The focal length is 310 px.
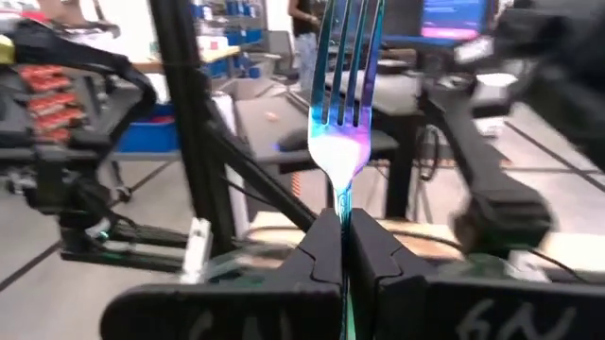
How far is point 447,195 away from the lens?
2201mm

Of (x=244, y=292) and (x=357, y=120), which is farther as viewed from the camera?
(x=357, y=120)

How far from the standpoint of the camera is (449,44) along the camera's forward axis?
0.70 meters

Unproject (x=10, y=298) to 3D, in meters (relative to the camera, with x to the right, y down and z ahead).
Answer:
(-1.388, 0.598, 1.420)

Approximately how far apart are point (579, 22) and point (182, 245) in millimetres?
533

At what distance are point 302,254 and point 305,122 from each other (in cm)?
83.2

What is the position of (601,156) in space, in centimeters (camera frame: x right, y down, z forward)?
(23.8, -1.3, 24.1)

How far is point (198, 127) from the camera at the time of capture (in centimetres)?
33.1

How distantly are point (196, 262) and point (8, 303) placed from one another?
1.68 meters

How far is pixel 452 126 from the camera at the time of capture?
0.46 metres

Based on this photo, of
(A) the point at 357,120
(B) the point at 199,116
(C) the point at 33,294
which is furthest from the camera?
(C) the point at 33,294

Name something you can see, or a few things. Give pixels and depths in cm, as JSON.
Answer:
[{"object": "iridescent blue-purple fork", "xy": [340, 146], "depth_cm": 11.8}]

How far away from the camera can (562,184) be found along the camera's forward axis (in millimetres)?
2385

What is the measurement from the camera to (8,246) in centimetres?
177.5

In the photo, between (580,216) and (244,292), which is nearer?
(244,292)

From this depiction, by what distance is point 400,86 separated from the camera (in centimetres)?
94.4

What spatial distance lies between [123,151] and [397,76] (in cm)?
183.7

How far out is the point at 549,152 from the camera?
2.95 meters
